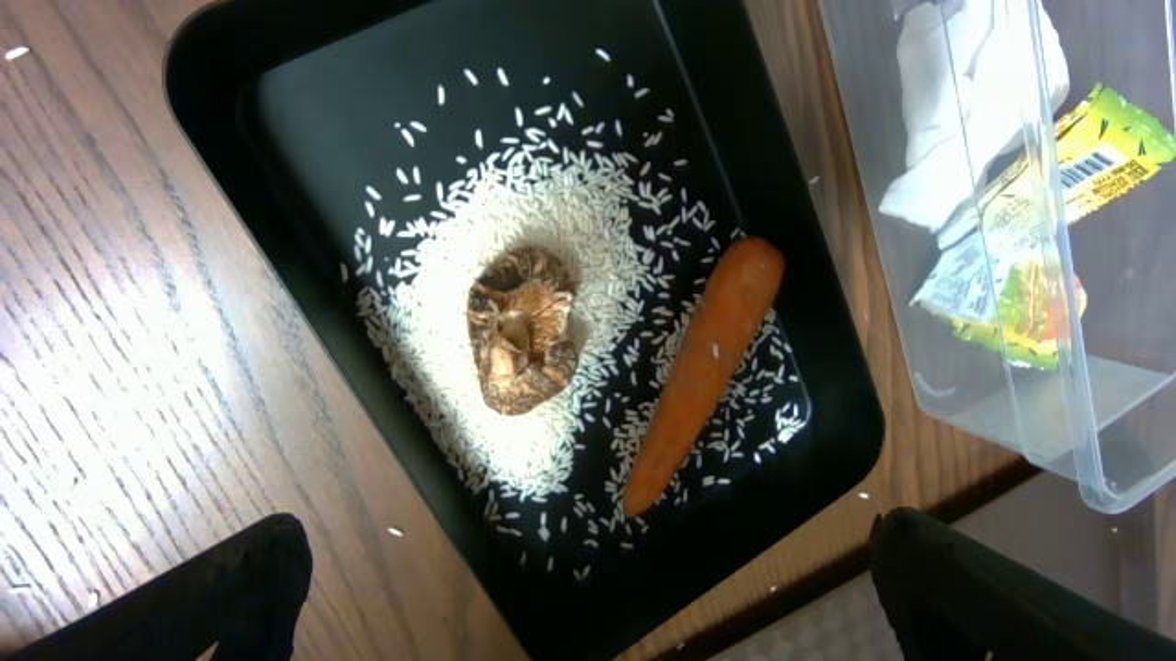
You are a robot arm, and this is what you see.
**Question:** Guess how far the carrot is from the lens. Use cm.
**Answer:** 25.1 cm

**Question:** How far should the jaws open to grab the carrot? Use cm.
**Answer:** 2.4 cm

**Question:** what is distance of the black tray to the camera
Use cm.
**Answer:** 24.5 cm

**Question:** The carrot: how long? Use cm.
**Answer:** 13.5 cm

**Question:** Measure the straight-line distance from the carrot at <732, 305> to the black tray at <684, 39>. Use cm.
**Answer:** 11.2 cm

